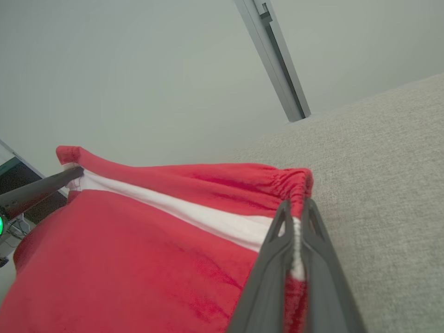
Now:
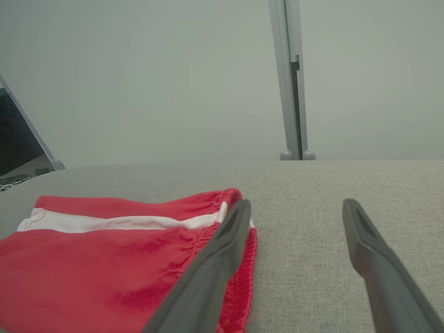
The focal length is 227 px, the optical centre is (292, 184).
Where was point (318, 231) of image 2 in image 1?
[330, 196]
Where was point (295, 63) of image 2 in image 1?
[266, 15]
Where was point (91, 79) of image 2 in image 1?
[73, 112]
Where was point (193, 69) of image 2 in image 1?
[161, 64]
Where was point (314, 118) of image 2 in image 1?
[308, 74]
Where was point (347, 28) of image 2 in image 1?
out of view
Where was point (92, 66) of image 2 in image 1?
[68, 98]
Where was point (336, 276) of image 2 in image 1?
[372, 260]
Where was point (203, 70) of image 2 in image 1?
[172, 61]
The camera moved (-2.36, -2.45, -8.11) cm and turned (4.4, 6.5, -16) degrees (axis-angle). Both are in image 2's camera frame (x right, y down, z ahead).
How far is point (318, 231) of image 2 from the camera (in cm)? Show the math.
Match in image 1: (330, 196)
Lens distortion: small
Corrected for the turn = (330, 196) rotated by (-4.4, -6.5, 16) degrees = (297, 220)
Parallax in x = 297 - 318 = -21 px
Pixels from centre = 297 - 292 = 5 px
Depth = (focal length × move right - pixels from centre × move ahead) / parallax = (227 × (-2.36) - 5 × (-8.11)) / (-21) = (-535.72 - (-40.55)) / (-21) = -495.17 / (-21) = 23.6 cm
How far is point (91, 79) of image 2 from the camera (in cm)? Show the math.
Match in image 1: (73, 112)
Lens distortion: too large to triangulate
Depth ≈ 70.9 cm
